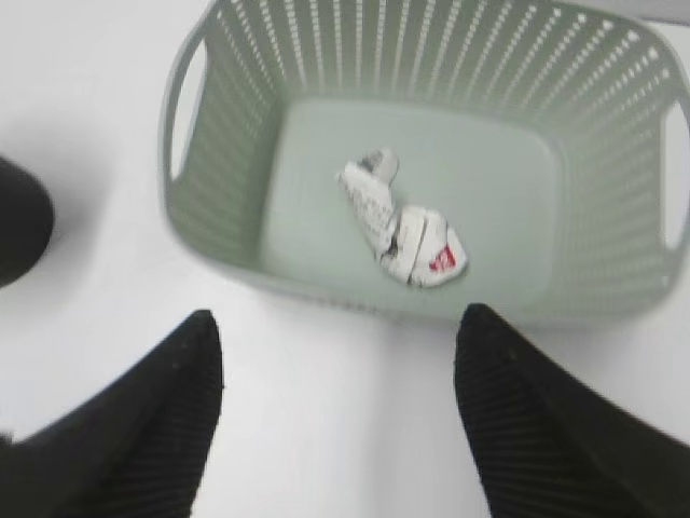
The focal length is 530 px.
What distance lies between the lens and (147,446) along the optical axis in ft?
0.252

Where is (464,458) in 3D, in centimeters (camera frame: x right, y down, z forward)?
(5.7, 10.6, 25.8)

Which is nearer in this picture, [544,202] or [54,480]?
[54,480]

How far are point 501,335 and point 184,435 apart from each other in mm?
62

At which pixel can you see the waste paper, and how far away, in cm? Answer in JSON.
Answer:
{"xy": [401, 223], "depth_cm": 27.0}

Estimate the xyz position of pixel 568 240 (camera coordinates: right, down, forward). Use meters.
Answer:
(0.112, 0.000, 0.270)

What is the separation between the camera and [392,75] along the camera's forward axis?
0.280m

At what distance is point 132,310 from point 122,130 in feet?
0.323

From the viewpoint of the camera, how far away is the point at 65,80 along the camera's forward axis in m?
0.296

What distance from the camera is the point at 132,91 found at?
0.968 ft

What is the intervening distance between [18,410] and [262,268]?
136mm

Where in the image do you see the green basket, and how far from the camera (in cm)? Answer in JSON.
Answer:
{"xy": [217, 216], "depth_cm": 24.2}

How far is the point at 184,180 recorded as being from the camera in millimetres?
215

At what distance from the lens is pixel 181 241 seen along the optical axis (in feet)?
0.630

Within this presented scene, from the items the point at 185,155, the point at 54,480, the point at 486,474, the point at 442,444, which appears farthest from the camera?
the point at 442,444

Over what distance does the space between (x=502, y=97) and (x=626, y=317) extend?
135 millimetres

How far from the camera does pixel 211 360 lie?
4.33 inches

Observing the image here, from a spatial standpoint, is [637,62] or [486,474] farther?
[637,62]

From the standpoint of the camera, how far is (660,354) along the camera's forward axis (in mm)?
268
